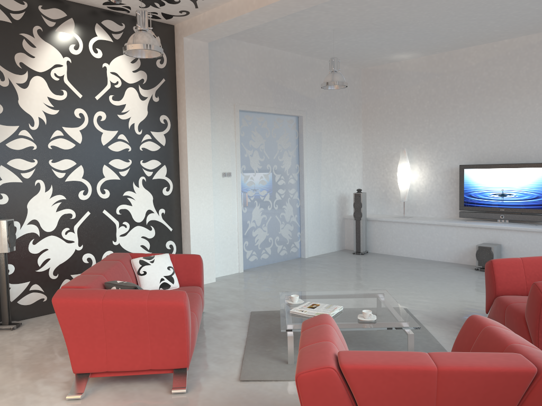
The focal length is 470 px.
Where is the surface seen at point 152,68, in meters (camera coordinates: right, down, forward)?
(-1.52, -1.72, 6.03)

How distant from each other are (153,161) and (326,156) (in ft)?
11.7

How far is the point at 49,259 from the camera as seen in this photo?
521 centimetres

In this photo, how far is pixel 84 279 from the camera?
3.64m

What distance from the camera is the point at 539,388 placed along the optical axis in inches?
73.7

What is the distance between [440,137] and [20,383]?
23.5ft

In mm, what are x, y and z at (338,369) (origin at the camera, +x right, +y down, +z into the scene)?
(283, 698, 1968)

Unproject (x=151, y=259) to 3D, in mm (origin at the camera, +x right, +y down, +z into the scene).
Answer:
(-1188, 566, 4673)

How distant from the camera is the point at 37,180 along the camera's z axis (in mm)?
5097

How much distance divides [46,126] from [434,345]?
14.8 feet

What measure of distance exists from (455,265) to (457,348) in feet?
16.4

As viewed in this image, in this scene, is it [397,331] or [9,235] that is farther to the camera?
[9,235]

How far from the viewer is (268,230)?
7.71m

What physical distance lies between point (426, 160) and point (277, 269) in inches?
134

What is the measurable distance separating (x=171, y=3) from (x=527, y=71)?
17.5 ft

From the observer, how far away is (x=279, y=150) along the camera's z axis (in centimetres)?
783

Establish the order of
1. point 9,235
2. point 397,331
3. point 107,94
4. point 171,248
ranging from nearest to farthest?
1. point 397,331
2. point 9,235
3. point 107,94
4. point 171,248

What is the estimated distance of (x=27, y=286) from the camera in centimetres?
506

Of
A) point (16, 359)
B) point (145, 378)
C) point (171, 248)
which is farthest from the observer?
point (171, 248)

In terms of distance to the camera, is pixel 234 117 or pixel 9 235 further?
pixel 234 117

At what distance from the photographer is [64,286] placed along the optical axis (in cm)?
341

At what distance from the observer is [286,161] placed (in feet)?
26.1

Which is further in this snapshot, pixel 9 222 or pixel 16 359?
pixel 9 222
